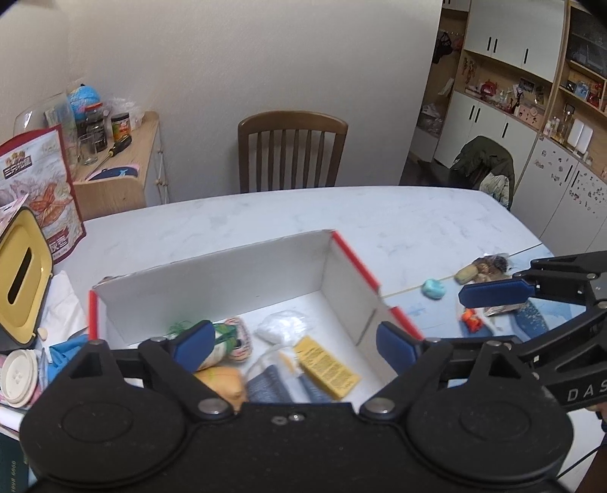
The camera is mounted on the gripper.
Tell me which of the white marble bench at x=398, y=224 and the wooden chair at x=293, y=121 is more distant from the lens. the wooden chair
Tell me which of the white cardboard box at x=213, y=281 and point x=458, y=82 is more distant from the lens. point x=458, y=82
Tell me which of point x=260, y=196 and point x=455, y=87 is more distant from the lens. point x=455, y=87
